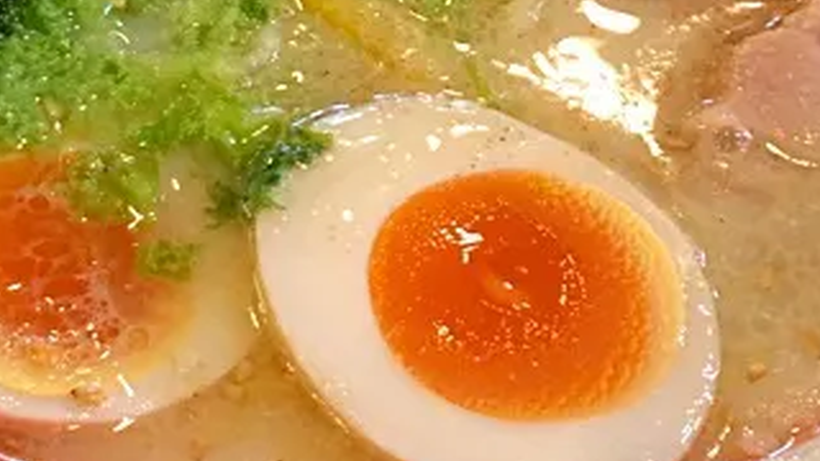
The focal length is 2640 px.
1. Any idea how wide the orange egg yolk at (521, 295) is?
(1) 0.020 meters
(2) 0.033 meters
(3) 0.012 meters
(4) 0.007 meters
2
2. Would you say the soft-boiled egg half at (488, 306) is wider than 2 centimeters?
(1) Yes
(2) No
1
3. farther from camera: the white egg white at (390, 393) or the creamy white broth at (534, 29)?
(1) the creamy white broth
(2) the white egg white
1
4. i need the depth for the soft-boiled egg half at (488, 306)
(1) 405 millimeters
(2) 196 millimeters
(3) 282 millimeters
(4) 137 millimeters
3
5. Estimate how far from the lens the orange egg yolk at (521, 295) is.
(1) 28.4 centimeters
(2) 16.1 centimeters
1
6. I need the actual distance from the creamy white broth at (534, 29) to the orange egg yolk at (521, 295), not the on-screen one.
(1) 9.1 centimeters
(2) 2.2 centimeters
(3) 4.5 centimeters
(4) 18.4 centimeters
3
